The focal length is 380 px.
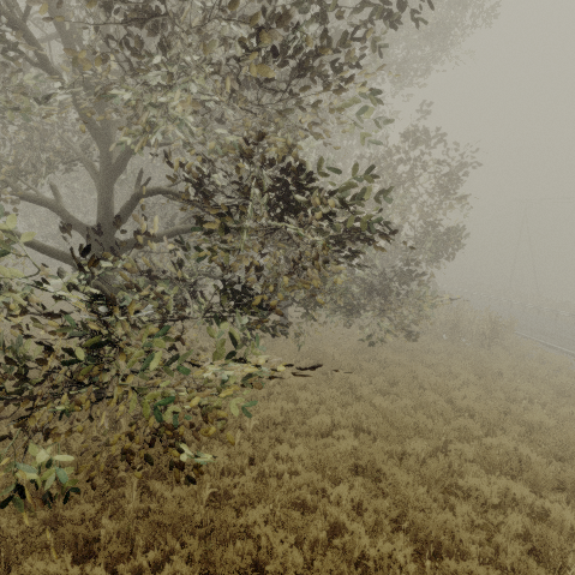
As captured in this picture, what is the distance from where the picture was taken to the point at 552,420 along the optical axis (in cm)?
949

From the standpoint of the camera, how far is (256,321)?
6.75m

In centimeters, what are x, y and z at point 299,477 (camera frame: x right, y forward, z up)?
(20, 634, -323)

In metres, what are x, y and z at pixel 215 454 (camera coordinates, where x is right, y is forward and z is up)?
(-1.25, 6.47, -2.91)

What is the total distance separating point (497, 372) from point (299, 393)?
933 cm

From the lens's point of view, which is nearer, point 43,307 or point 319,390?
point 43,307

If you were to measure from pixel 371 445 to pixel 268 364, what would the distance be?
4.85m

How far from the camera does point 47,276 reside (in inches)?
246

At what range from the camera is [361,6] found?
4.89 m

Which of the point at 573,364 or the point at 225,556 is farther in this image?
the point at 573,364

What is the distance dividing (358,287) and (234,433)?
27.8ft

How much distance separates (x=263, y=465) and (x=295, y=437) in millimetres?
1861

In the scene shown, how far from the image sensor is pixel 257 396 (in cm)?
981

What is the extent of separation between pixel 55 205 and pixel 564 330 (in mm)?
28919

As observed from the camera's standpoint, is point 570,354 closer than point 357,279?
No

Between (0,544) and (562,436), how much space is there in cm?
1124

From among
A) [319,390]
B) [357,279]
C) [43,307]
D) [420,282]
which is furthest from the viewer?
[357,279]

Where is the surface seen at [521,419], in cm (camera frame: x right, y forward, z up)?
(604, 992, -344)

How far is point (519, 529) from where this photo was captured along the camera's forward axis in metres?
5.60

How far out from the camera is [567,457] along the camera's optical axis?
27.4 feet

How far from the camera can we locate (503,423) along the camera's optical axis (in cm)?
934

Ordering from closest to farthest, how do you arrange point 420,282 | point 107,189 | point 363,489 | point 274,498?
point 274,498
point 363,489
point 107,189
point 420,282
